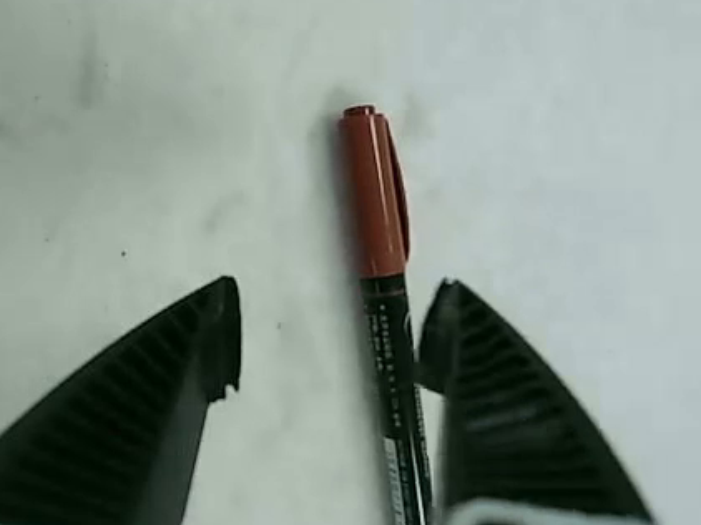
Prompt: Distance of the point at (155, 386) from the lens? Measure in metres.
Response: Approximately 0.108m.

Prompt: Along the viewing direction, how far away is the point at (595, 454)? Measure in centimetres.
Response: I'd estimate 9.4cm.

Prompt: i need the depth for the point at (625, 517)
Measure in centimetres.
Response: 8.8cm or so.

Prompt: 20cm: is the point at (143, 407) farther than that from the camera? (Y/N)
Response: N

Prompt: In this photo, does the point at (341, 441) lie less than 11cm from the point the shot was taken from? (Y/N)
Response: N

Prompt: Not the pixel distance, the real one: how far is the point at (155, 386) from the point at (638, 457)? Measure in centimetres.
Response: Roughly 17.2cm in a straight line.

